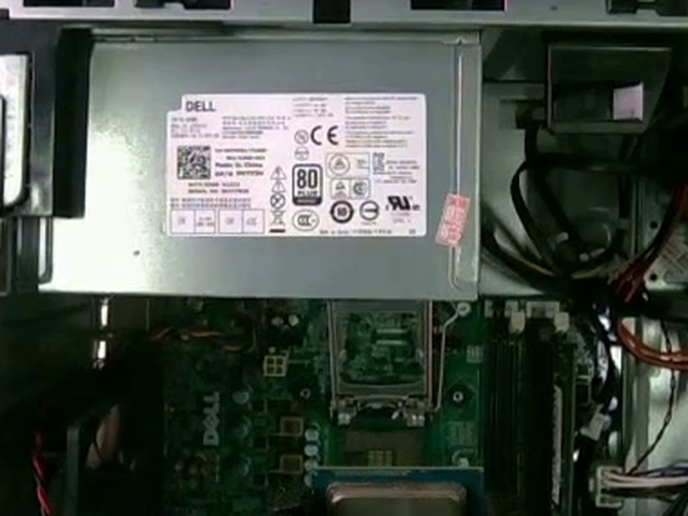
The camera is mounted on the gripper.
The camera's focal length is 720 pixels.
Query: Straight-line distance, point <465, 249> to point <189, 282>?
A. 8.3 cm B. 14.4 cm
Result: A
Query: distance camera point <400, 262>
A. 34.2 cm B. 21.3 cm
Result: B
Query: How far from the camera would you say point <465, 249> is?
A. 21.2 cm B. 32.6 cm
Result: A
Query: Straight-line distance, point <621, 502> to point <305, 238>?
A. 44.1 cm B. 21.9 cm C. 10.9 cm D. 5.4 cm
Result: B
